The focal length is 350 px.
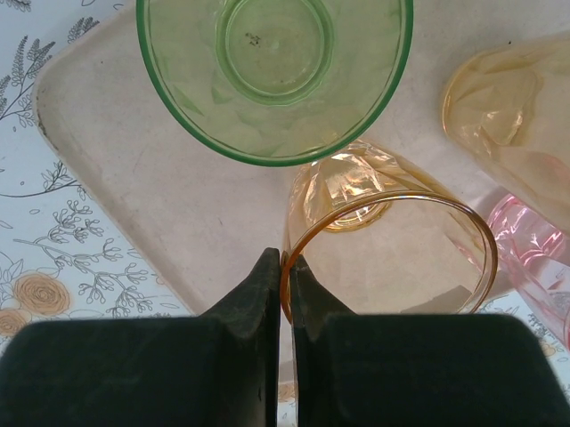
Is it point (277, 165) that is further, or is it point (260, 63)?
point (260, 63)

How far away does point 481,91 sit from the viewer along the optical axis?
6.23 inches

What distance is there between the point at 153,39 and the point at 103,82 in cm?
10.7

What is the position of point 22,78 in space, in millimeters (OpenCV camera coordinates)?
(-145, -76, 194)

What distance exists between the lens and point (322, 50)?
0.616ft

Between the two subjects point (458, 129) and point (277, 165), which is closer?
point (277, 165)

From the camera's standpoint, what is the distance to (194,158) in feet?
0.697

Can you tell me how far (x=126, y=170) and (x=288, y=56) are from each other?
118mm

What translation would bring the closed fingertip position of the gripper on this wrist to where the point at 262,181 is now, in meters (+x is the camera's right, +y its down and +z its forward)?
(-0.013, -0.040, 0.070)

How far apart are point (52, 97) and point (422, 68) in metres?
0.209

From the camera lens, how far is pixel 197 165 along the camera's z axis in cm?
21.4

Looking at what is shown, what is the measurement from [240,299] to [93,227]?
0.183 meters

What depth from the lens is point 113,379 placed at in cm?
3.0

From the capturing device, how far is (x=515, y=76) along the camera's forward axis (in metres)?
0.138

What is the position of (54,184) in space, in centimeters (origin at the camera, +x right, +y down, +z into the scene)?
(-14.4, -1.9, 22.0)

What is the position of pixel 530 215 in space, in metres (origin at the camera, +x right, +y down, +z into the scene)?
(0.166, 0.001, 0.231)

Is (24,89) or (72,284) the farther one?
(72,284)

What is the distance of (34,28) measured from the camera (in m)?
0.184

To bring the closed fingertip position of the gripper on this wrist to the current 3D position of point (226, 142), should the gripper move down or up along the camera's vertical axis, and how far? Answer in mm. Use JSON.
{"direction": "up", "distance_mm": 44}

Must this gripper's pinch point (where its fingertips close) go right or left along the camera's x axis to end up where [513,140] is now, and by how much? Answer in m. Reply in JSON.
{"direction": "right", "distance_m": 0.086}

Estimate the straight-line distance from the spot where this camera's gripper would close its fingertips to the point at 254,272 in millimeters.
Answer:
36

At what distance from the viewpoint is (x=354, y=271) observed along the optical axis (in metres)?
0.249

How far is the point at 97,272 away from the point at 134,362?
0.248 metres

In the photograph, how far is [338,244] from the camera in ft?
0.784

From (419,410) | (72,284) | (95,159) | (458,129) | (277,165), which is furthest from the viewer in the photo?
(72,284)

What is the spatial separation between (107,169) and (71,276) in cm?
9.1

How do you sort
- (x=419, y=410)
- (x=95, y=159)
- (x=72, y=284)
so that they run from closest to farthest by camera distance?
(x=419, y=410)
(x=95, y=159)
(x=72, y=284)
